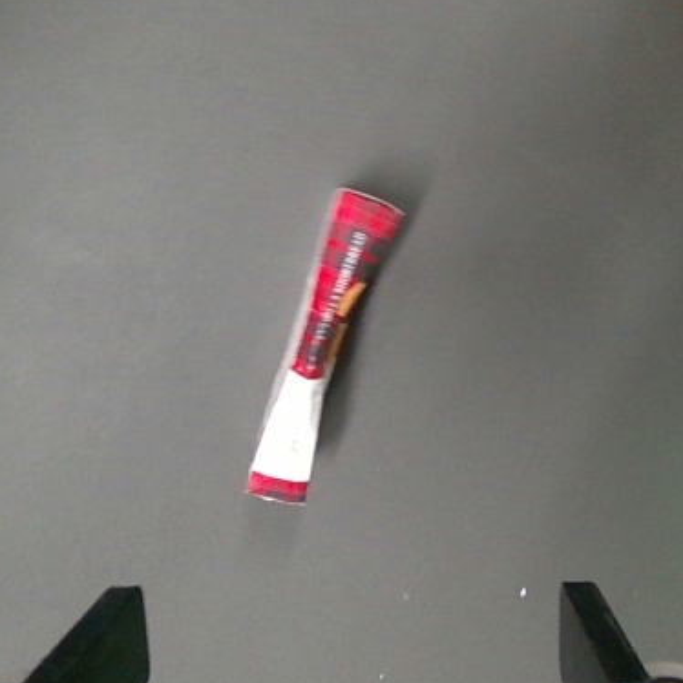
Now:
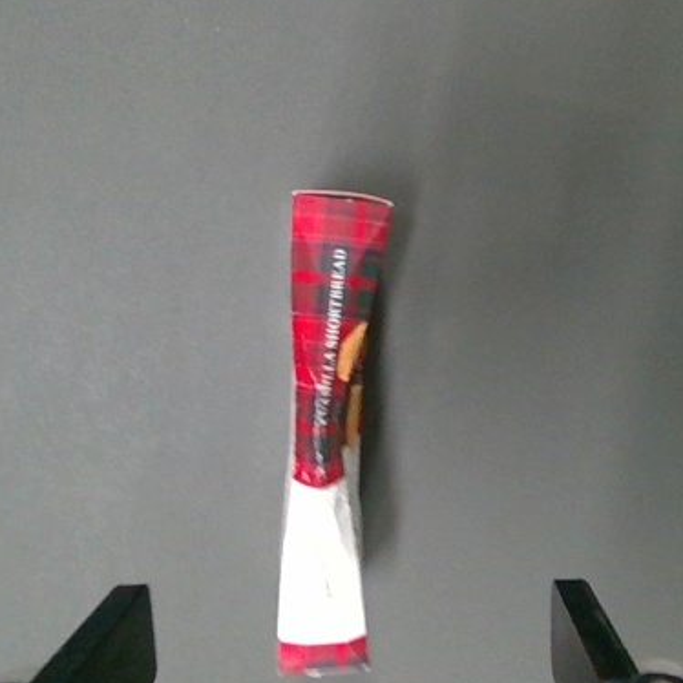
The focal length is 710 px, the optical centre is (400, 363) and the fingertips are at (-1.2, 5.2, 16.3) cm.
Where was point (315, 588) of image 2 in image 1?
[285, 442]
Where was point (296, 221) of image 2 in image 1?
[338, 208]
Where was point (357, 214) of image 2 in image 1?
[377, 214]
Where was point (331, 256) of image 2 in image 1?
[352, 235]
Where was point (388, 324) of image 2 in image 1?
[374, 289]
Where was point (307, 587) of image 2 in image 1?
[280, 439]
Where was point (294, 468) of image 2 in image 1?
[293, 362]
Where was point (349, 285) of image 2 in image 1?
[360, 257]
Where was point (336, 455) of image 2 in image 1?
[322, 362]
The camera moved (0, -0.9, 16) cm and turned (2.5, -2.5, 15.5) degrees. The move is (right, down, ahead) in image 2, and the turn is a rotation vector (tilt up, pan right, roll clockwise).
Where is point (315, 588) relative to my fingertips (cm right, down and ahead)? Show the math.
Same point in image 1: (285, 442)
Lens distortion: small
Without the rotation = (285, 442) rotated by (-2.5, 2.5, -15.5) degrees = (345, 496)
Parallax in y = 496 - 588 = -92 px
Pixels from centre = 496 - 363 = 133 px
Depth = (focal length * move down - pixels from centre * move ahead) / parallax = (710 * (-0.9) - 133 * 16) / (-92) = (-639 - 2128) / (-92) = -2767 / (-92) = 30.1 cm
Right of the camera = (x - centre x) * depth / focal length = (315 - 400) * 30.1 / 710 = -3.6 cm
Down from the camera = (y - centre y) * depth / focal length = (588 - 363) * 30.1 / 710 = 9.5 cm
Offset = (right, down, depth) - fingertips = (-3.6, 9.5, 30.1) - (-1.2, 5.2, 16.3) = (-2.4, 4.3, 13.8) cm
If I closed now, would that point be between the fingertips? no
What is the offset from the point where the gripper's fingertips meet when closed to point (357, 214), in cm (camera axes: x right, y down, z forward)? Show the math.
Same point in image 1: (377, 214)
Lens distortion: small
Without the rotation = (377, 214) rotated by (-2.5, 2.5, -15.5) degrees = (373, 253)
Parallax in y = 253 - 214 = 39 px
Pixels from centre = 253 - 363 = -110 px
Depth = (focal length * move down - pixels from centre * move ahead) / parallax = (710 * (-0.9) - (-110) * 16) / 39 = (-639 - (-1760)) / 39 = 1121 / 39 = 28.7 cm
Right of the camera = (x - centre x) * depth / focal length = (357 - 400) * 28.7 / 710 = -1.7 cm
Down from the camera = (y - centre y) * depth / focal length = (214 - 363) * 28.7 / 710 = -6.0 cm
Offset = (right, down, depth) - fingertips = (-1.7, -6.0, 28.7) - (-1.2, 5.2, 16.3) = (-0.5, -11.2, 12.4) cm
If I closed now, would that point be between the fingertips? no
